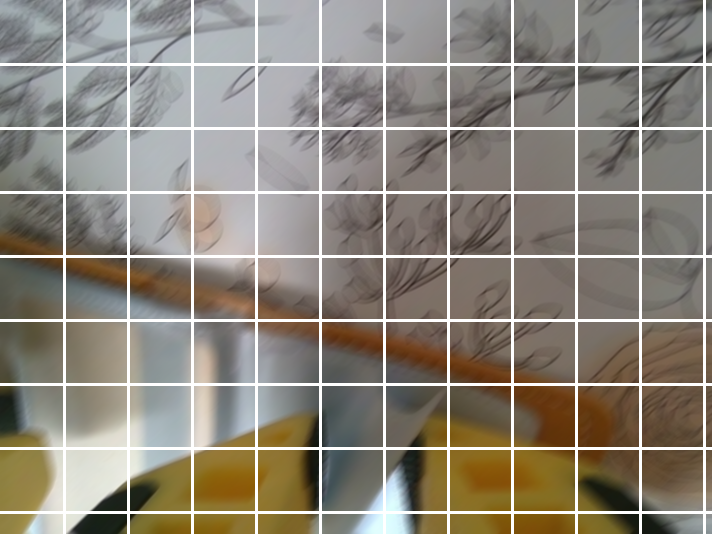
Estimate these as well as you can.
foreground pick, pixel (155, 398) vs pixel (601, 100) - Pixel (601, 100).
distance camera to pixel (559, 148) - 7.3 centimetres.
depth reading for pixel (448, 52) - 7.4 centimetres.
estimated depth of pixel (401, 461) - 9.3 centimetres.
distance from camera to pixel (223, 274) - 9.9 centimetres.
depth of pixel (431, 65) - 7.5 centimetres.
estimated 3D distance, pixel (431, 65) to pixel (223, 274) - 6.2 centimetres.
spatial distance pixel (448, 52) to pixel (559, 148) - 2.5 centimetres.
